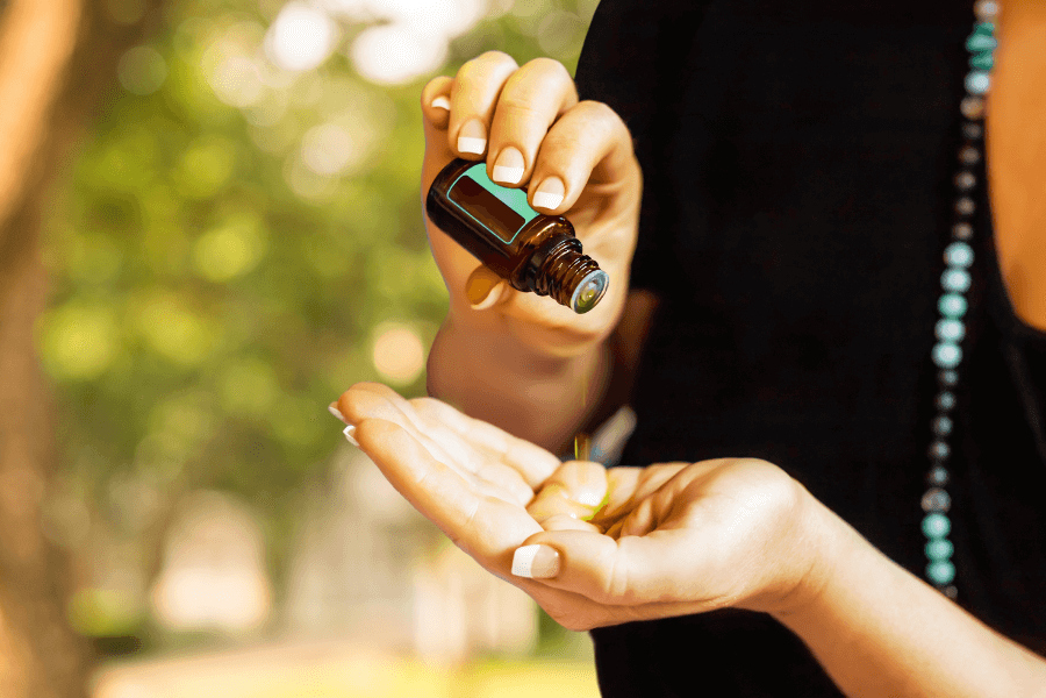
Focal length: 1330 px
I'm curious how long the essential oil bottle at (514, 236) is. I need it in meters. A rough figure will do. Answer in JSON.
Answer: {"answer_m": 0.06}
